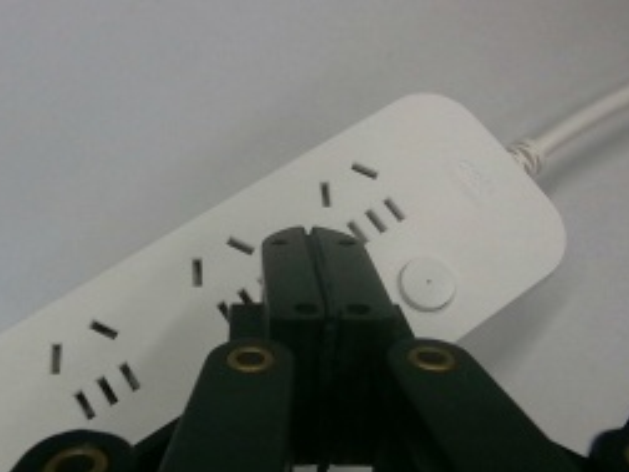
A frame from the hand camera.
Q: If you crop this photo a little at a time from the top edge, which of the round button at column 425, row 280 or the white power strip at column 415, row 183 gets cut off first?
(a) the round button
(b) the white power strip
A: (b) the white power strip
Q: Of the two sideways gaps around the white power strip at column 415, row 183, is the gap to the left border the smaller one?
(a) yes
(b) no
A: (b) no
